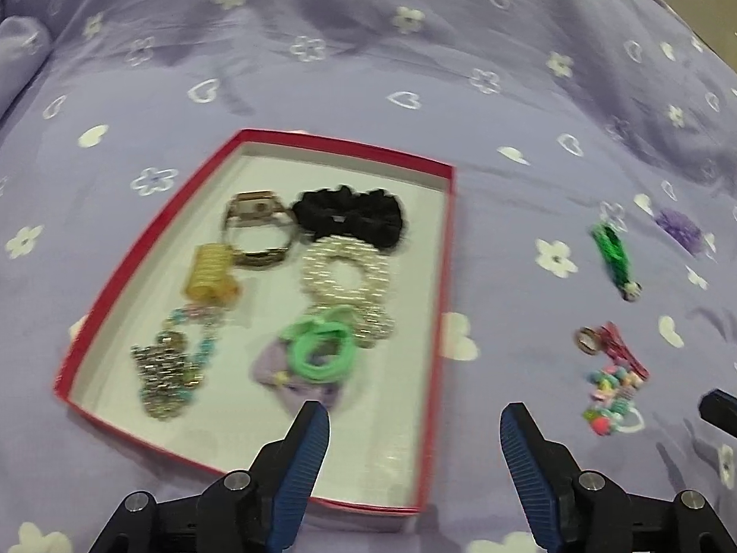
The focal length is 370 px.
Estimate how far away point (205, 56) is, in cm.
30.8
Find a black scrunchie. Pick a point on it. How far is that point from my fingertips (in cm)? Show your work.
Where the fingertips would meet: pixel (413, 412), depth ~ 13.1 cm
Black scrunchie: pixel (370, 217), depth ~ 27.4 cm
Forward = object depth - fingertip depth = 27.4 - 13.1 = 14.3 cm
Right of the fingertips ~ -3.4 cm
Down from the fingertips ~ -11.2 cm
Total distance = sqrt(forward**2 + right**2 + down**2) = sqrt(14.3**2 + (-3.4)**2 + (-11.2)**2) = 18.5 cm
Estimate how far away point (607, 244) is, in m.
0.328
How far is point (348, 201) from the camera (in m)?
0.274
